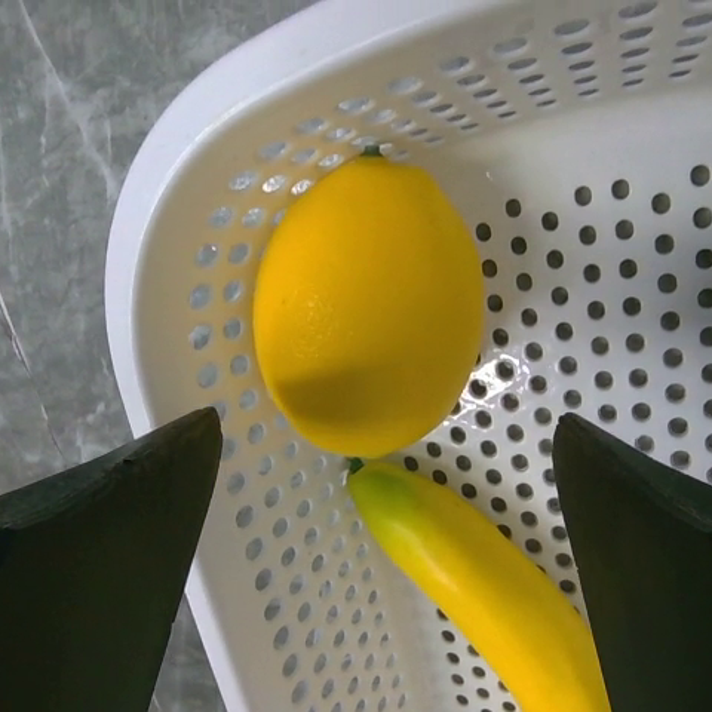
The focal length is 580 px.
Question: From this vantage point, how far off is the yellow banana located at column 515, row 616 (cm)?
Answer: 19.5 centimeters

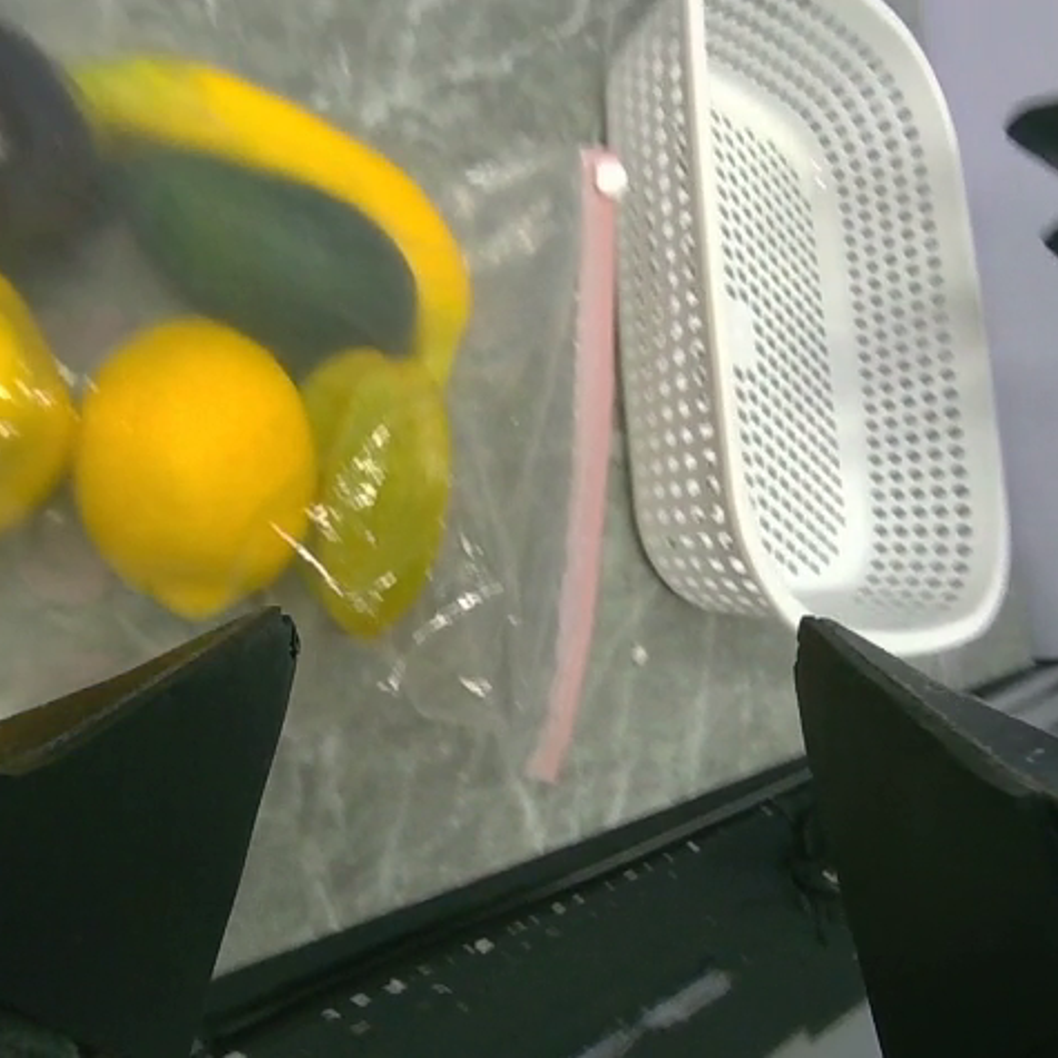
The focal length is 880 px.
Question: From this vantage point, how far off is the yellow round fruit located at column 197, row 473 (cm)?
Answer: 22.9 centimeters

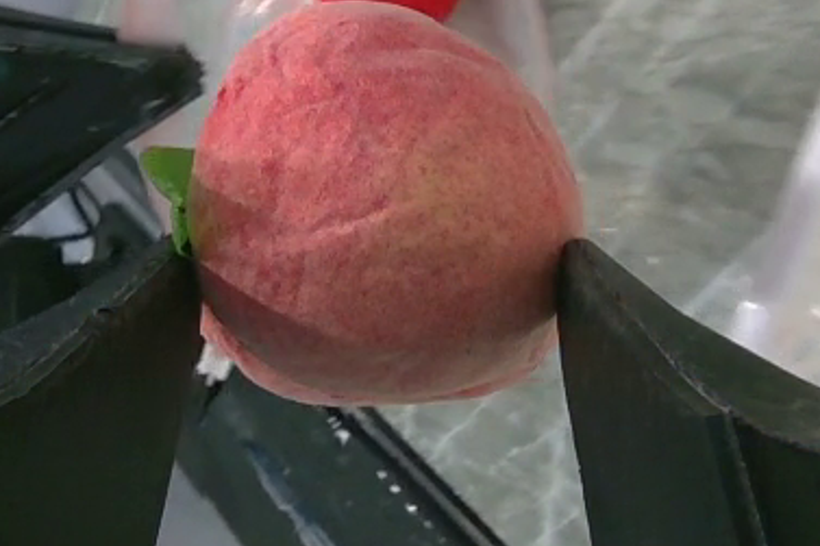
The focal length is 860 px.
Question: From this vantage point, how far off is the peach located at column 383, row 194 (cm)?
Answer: 12.4 centimeters

